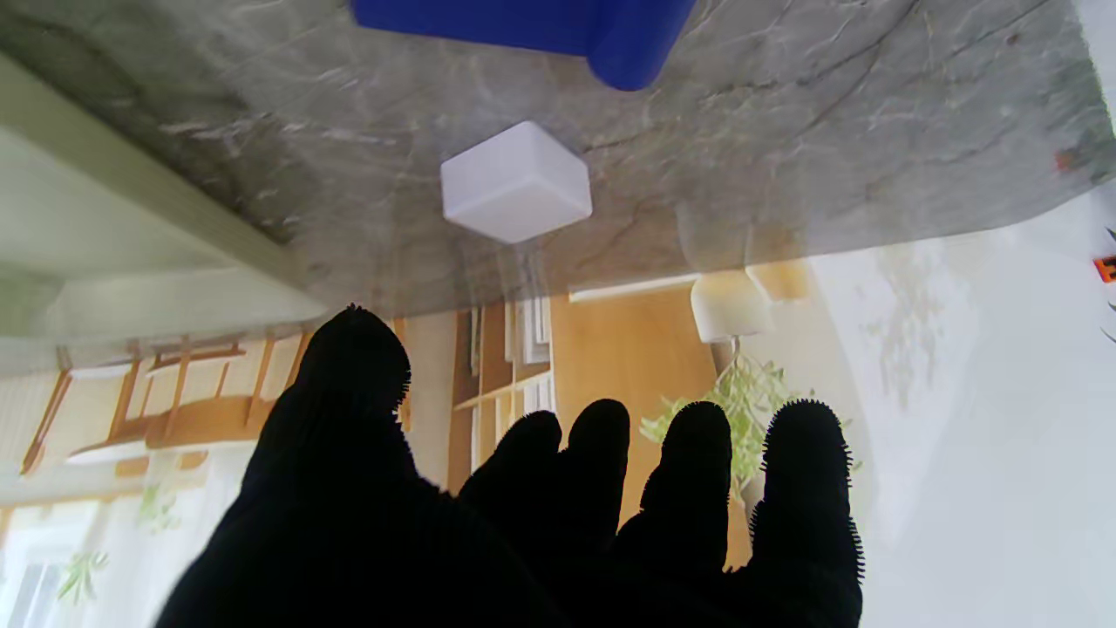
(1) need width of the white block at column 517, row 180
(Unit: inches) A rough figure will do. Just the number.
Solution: 3
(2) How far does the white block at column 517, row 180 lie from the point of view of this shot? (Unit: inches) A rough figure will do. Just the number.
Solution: 9
